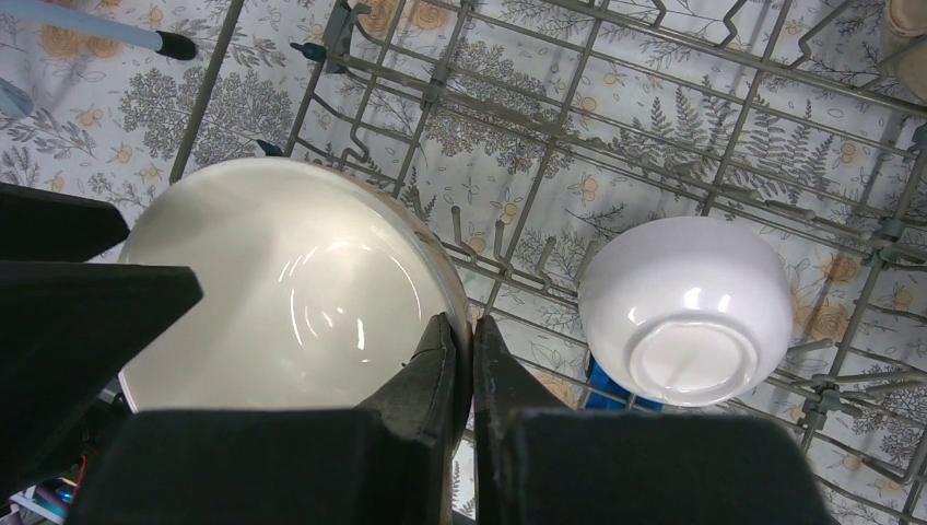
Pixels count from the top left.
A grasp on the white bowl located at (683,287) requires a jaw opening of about 9.9 cm.
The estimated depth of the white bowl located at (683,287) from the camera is 22.0 cm.
